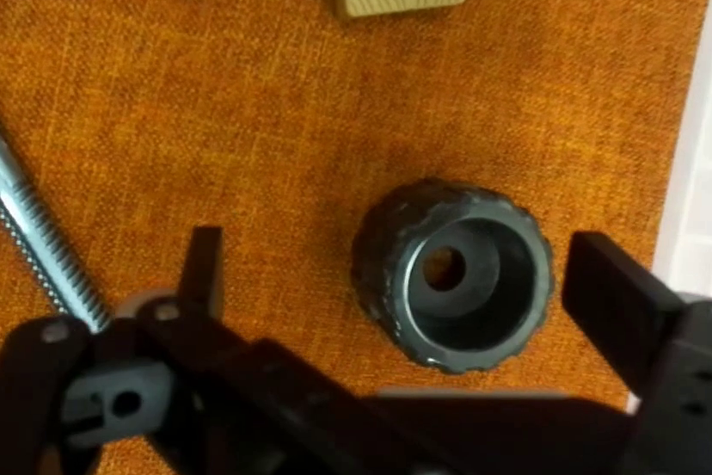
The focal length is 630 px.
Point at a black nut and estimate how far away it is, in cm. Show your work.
Position in the image: (450, 247)
Endpoints: (352, 248), (546, 303)
Apparent span = sqrt((546 - 352)^2 + (303 - 248)^2) = 202 px
True span ≈ 6.0 cm
Depth = focal length * true span / apparent span = 630 * 6.0 / 202 = 18.7 cm
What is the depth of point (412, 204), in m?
0.19
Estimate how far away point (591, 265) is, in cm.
14.8
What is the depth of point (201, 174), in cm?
19.2
